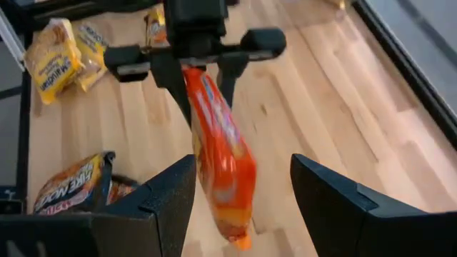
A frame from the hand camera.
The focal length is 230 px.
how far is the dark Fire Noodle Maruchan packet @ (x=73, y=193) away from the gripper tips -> about 30.7 cm
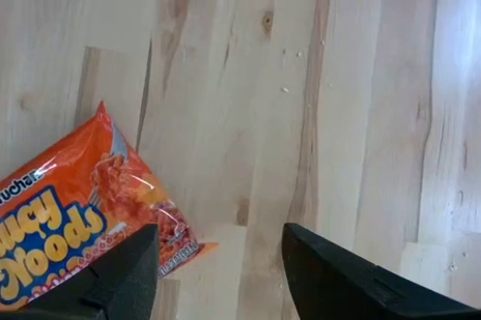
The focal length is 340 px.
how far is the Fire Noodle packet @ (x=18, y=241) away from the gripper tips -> about 13.8 cm
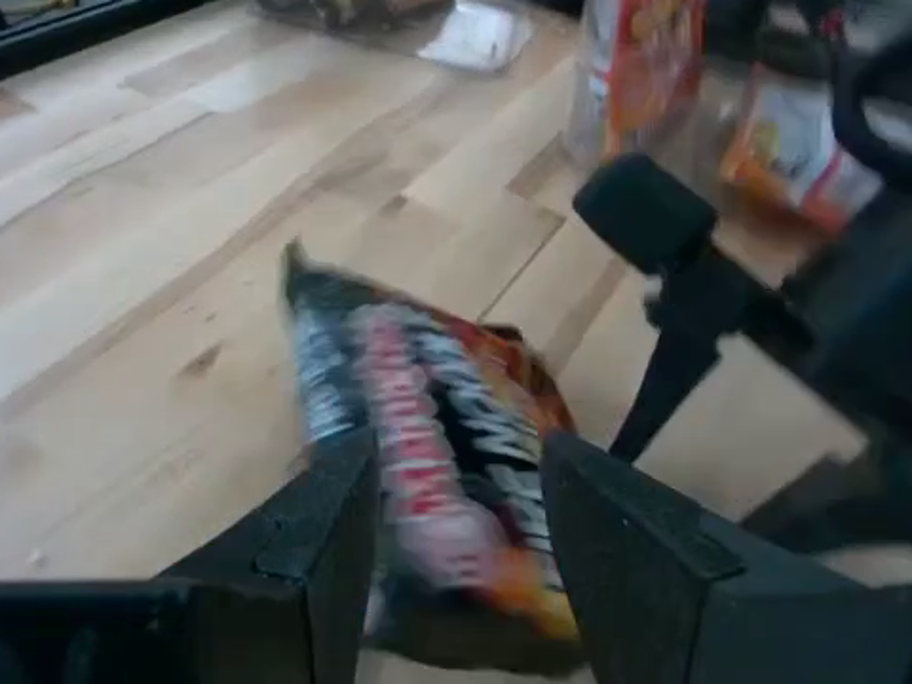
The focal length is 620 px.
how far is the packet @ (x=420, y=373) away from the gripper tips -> about 8.9 cm
